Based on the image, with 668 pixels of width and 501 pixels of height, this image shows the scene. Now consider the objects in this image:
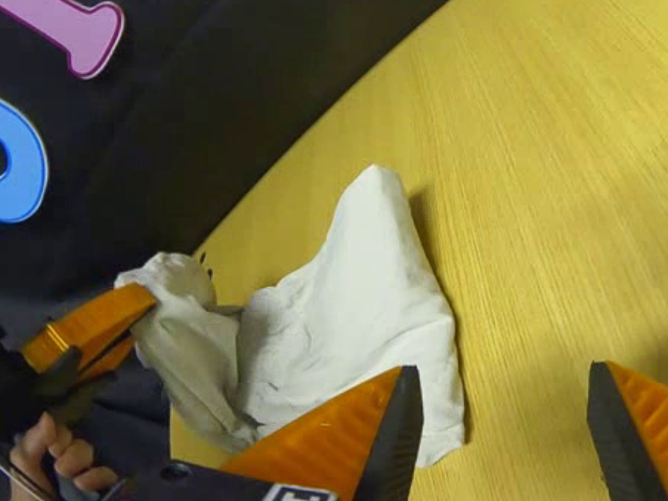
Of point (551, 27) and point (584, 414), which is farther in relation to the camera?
point (551, 27)

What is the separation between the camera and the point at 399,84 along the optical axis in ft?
1.876

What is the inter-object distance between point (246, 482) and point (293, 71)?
65.6 centimetres

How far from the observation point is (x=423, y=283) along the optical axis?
33.9 cm

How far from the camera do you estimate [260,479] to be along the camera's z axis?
10.0 centimetres

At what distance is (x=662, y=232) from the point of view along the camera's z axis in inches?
8.37

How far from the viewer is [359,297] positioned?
37.4 cm

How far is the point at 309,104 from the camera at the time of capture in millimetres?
709

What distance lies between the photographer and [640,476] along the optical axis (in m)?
0.078

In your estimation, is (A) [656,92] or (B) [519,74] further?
(B) [519,74]

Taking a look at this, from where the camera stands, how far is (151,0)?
49.1 cm

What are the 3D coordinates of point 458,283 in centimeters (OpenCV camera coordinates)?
(9.2, 2.9, 34.5)

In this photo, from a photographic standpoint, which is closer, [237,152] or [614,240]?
[614,240]

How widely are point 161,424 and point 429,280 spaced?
1.792 ft

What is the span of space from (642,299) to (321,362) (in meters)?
0.273

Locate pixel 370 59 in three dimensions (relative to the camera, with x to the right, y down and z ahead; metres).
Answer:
(0.041, -0.316, 0.648)

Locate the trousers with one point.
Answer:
(328, 322)

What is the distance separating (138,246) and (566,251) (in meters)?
0.860
